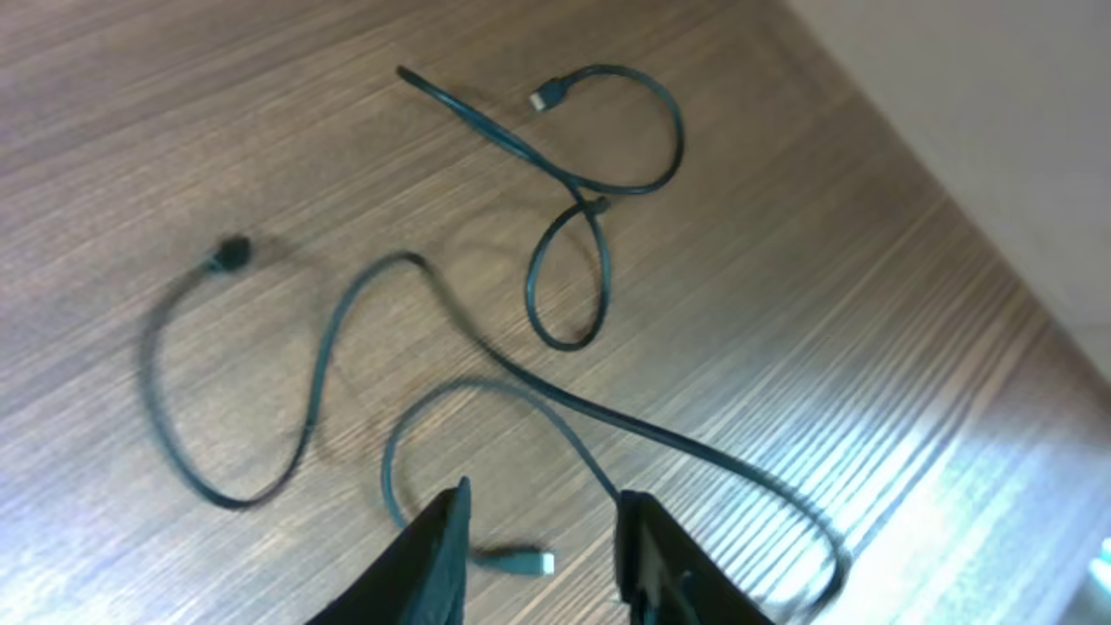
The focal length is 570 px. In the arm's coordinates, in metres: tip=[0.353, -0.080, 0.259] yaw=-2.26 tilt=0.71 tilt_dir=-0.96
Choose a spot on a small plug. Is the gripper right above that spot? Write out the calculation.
Small plug: at (545, 98)
Spot straight below the gripper: (452, 472)
Offset right in the image ~ 0.054 m
Offset up in the image ~ 0.270 m
Image right, in the arm's axes = (cos(yaw), sin(yaw)) = (cos(-2.26), sin(-2.26)) = (-0.636, -0.772)
Image up, in the arm's axes = (-sin(yaw), cos(yaw)) = (0.772, -0.636)
Move = offset right * image right + offset up * image up = 0.054 * (-0.636, -0.772) + 0.270 * (0.772, -0.636) = (0.174, -0.213) m
New position = tip + move = (0.353, -0.080) + (0.174, -0.213) = (0.527, -0.293) m
Length of the move = sqrt(0.174**2 + (-0.213)**2) = 0.275 m
Lined up (within 0.02 m)? 0.275 >= 0.02, so no
